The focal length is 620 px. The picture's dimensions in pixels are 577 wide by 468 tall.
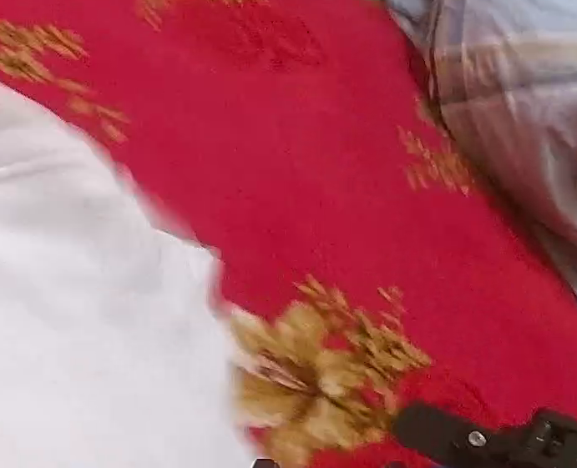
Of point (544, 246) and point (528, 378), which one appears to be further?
point (544, 246)

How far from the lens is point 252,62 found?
0.651m

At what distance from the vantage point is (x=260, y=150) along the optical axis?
0.524m

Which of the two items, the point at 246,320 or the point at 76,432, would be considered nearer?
the point at 76,432

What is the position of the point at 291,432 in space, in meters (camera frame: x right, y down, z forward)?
(0.001, 0.108, 0.328)

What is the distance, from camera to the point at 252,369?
0.344 metres

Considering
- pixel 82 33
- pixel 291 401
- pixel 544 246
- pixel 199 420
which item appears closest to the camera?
pixel 199 420

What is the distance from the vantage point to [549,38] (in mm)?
774

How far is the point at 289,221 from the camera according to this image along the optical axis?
47.4 centimetres

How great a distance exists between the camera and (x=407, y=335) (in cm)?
46.6

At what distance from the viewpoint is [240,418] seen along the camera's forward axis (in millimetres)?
313

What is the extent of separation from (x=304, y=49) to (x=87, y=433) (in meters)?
0.629

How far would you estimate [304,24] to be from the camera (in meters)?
0.854

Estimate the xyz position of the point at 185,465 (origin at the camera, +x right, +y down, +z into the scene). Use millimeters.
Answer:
(-48, 104, 268)

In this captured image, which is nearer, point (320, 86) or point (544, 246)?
point (320, 86)

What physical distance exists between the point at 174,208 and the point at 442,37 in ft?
2.284

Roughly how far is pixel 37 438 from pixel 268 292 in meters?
0.195

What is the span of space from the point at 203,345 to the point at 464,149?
67.7 centimetres

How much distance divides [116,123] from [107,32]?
0.442 ft

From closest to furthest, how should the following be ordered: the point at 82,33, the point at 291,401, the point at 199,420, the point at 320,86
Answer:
the point at 199,420 → the point at 291,401 → the point at 82,33 → the point at 320,86

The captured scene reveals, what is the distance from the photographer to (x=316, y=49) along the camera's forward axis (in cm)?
80.2

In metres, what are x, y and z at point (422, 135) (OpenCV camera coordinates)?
(0.182, -0.138, 0.836)

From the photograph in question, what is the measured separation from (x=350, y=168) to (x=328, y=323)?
233 millimetres
